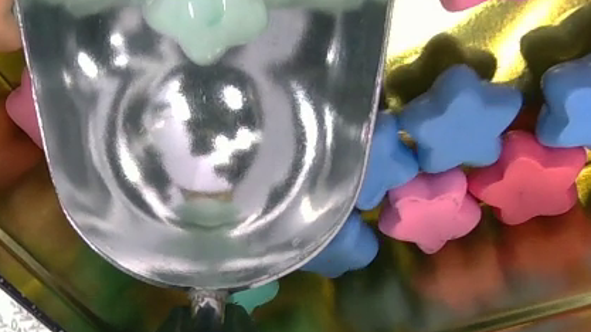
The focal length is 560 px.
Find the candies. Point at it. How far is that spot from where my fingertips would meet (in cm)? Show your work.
Where the fingertips would meet: pixel (209, 317), depth ≈ 14.9 cm
Candies: pixel (462, 119), depth ≈ 11.3 cm
Ahead = object depth - fingertip depth = 11.3 - 14.9 = -3.6 cm
Right of the fingertips ≈ 5.2 cm
Down from the fingertips ≈ -4.5 cm
Total distance = sqrt(ahead^2 + right^2 + down^2) = sqrt((-3.6)^2 + 5.2^2 + (-4.5)^2) = 7.8 cm
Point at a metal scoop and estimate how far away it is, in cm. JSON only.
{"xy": [206, 112], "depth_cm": 10.6}
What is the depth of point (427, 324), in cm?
13.2
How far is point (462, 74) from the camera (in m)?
0.111
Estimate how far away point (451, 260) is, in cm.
13.6
